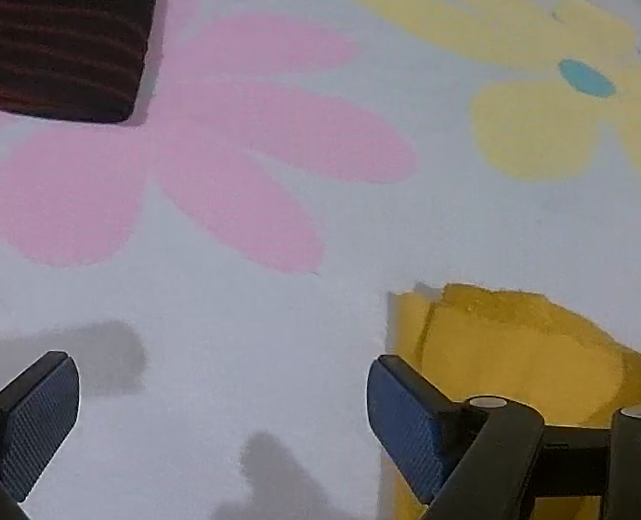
point column 558, row 186 depth ... 0.37 metres.
depth of point column 216, row 365 ... 0.24 metres.
the yellow knit garment at pixel column 585, row 380 distance from lens ... 0.27 metres.
the flowered sheet at pixel column 232, row 314 camera depth ... 0.26 metres.
estimated depth of point column 304, row 243 ... 0.29 metres.
estimated depth of point column 42, row 183 ... 0.27 metres.
